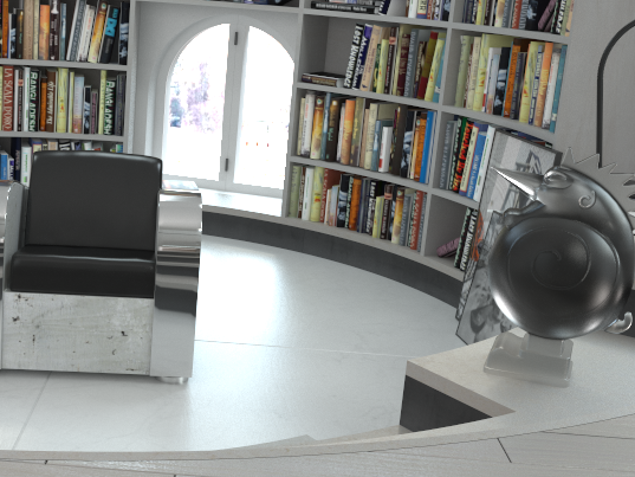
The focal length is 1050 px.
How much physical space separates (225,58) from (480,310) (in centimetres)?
2532

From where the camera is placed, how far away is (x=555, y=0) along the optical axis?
4324 mm

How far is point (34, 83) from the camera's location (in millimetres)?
5597

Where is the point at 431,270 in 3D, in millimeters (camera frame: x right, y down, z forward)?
(536, 152, 5099)

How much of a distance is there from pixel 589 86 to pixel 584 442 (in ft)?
8.20

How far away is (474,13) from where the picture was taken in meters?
4.84

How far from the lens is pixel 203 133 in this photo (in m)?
29.1

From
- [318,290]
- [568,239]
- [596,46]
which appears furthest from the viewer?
[318,290]

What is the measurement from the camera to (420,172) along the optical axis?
516 centimetres

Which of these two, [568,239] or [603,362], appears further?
[603,362]

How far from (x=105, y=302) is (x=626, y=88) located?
211 cm

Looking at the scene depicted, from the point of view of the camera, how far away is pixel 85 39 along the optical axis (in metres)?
5.63

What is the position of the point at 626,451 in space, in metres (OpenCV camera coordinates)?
(0.51, 0.35, 1.81)

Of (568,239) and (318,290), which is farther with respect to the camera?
(318,290)

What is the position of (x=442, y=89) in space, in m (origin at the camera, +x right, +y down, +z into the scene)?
(0.58, -0.69, 4.95)

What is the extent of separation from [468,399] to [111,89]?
373cm

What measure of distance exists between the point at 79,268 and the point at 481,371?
1.53m

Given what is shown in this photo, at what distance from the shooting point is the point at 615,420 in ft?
6.37

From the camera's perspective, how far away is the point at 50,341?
11.7 ft

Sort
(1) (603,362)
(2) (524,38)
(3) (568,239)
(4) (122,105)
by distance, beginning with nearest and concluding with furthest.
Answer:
(3) (568,239) → (1) (603,362) → (2) (524,38) → (4) (122,105)

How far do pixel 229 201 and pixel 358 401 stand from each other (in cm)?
244

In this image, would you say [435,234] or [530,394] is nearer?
[530,394]

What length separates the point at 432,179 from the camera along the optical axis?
505 cm
